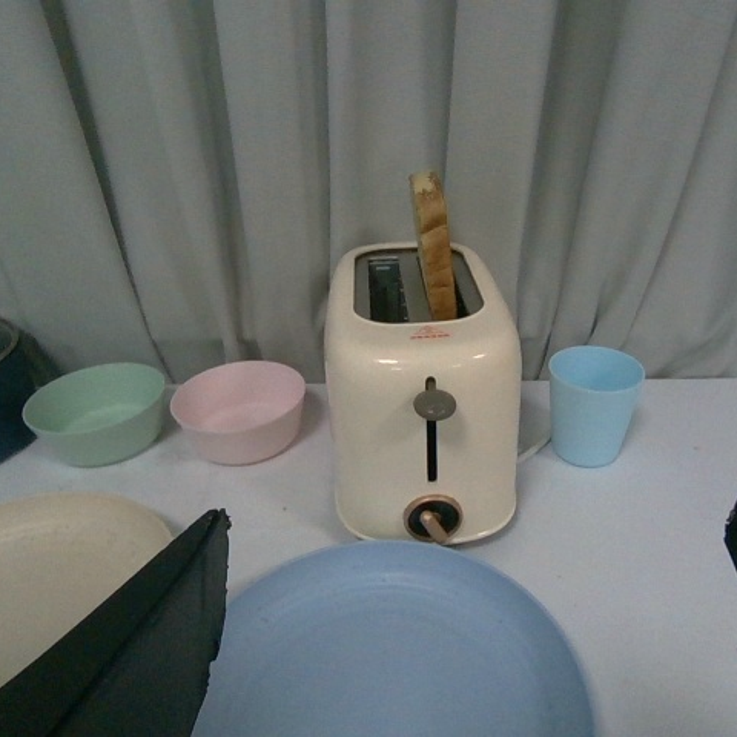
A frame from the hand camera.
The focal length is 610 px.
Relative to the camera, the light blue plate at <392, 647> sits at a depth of 14.6 inches.
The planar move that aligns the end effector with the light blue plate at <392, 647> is 0.6 inches to the left and 10.2 inches down.
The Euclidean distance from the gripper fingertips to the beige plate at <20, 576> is 17.6 inches.
